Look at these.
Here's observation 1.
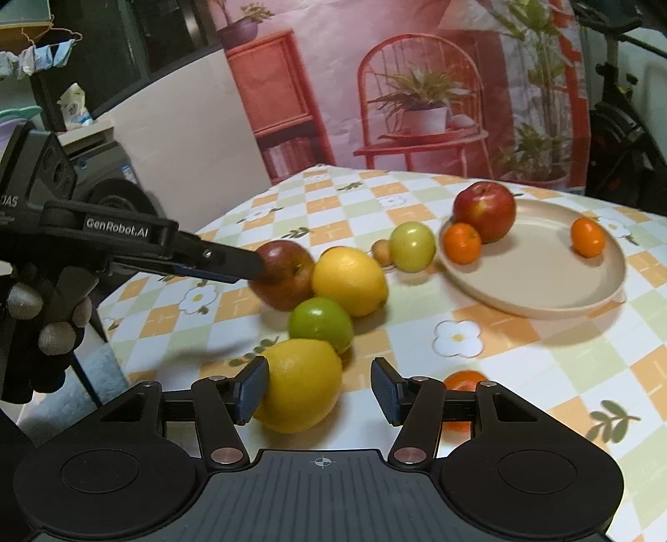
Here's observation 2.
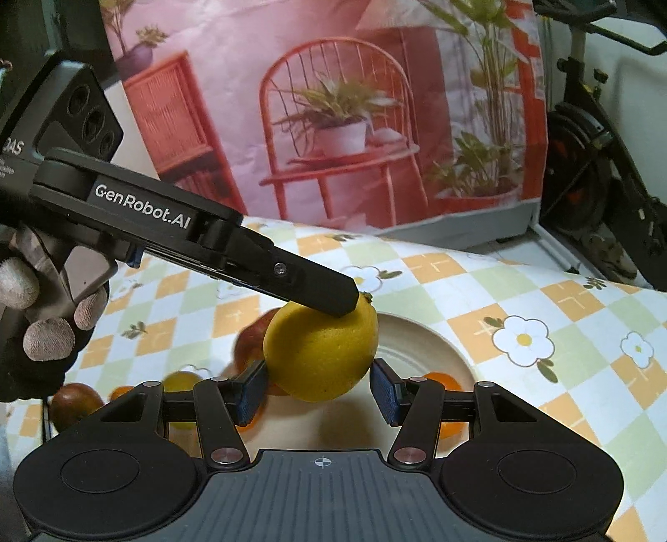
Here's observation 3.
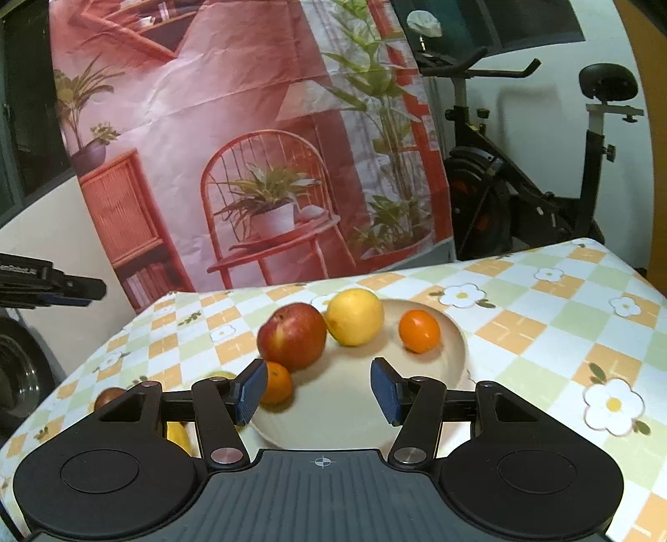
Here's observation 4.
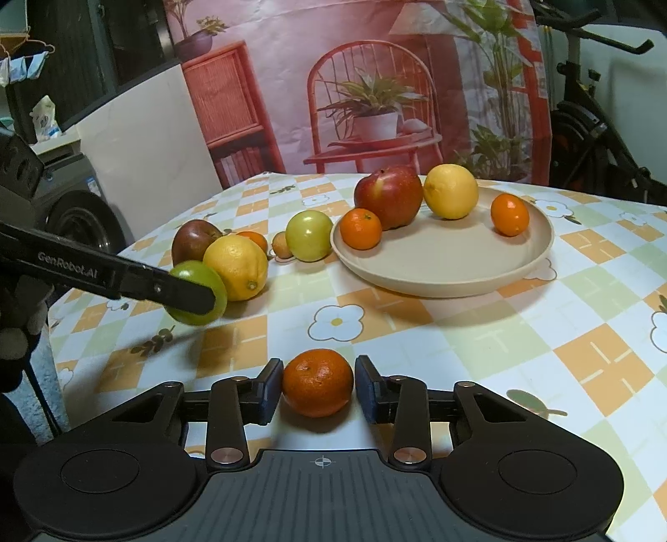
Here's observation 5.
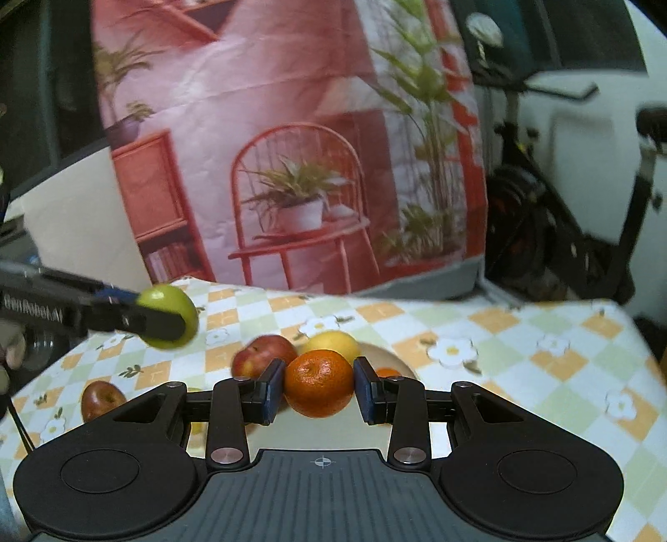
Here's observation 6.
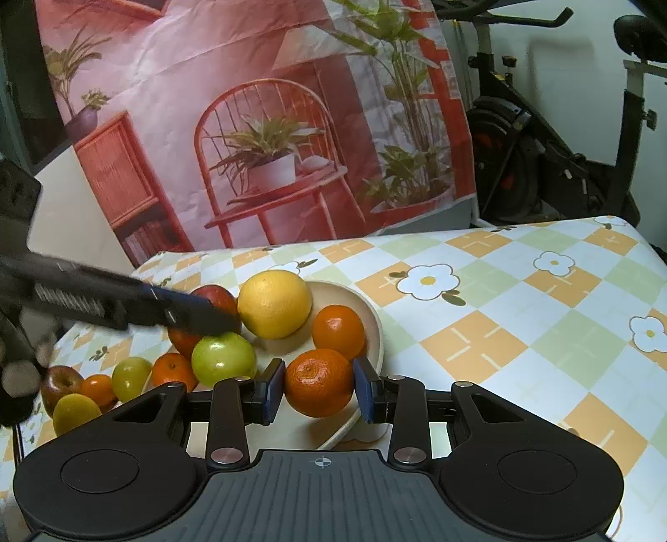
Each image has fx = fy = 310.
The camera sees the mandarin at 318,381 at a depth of 5 inches.
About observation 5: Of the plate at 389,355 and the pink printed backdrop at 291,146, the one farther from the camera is the pink printed backdrop.
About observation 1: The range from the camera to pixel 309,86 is 30 inches.
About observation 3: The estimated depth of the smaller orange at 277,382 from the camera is 10 inches.
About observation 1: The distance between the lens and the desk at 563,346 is 7 inches.
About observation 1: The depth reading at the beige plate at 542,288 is 9 inches.
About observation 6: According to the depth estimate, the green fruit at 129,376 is 9 inches from the camera.
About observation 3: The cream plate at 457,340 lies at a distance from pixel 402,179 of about 38 inches.
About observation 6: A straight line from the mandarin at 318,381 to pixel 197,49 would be 36 inches long.
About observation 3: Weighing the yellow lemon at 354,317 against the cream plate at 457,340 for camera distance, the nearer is the cream plate.
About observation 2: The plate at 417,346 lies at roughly 9 inches from the camera.
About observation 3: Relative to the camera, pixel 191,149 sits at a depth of 30 inches.
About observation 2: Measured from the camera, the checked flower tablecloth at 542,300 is 9 inches away.
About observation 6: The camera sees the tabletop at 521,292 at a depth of 8 inches.
